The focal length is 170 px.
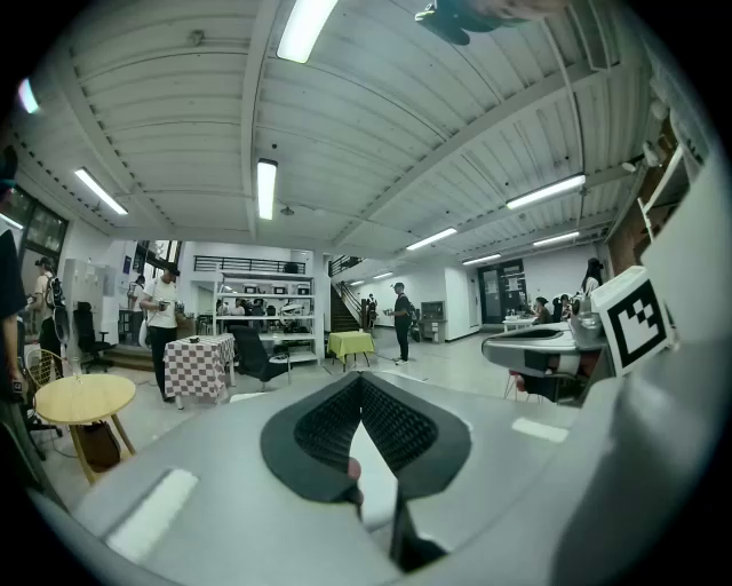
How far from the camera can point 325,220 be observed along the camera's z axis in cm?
321.4

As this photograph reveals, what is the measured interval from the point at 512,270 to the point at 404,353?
4.980m

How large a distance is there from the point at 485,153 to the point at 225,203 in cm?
382.2

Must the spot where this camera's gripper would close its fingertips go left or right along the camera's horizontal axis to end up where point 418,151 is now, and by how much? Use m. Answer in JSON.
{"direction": "right", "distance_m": 0.644}

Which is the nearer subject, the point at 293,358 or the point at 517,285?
the point at 293,358

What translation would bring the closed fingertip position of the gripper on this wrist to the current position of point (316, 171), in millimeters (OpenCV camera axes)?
(-594, -1595, 1821)

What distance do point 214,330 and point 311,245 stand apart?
2.765m

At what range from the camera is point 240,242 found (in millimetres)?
3293

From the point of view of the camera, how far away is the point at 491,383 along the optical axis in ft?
6.754

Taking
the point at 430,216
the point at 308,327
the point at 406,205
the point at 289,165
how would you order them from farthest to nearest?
the point at 308,327 → the point at 430,216 → the point at 406,205 → the point at 289,165

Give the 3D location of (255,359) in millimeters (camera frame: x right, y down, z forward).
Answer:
(-1149, 749, 1633)

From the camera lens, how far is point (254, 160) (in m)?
1.517

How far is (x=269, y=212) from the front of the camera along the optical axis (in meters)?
2.140

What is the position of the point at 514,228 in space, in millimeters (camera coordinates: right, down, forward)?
(3716, -1532, 3291)

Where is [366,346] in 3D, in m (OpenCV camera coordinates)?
(0.087, 1.034, 3.144)

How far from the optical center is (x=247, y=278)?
322.6 centimetres

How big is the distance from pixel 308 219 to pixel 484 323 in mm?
6679

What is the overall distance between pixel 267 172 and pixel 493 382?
398.3cm

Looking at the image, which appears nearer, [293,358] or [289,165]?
[289,165]

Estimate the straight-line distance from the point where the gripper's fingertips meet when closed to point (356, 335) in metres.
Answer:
3.084

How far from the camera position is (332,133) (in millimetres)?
1395

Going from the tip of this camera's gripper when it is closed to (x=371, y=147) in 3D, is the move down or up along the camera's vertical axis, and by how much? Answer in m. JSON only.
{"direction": "up", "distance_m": 1.655}

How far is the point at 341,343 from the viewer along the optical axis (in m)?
2.906

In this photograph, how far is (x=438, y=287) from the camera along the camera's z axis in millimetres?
5206

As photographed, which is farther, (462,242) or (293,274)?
(462,242)

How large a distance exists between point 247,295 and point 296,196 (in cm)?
199.0

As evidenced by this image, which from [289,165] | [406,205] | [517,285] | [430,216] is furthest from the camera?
[517,285]
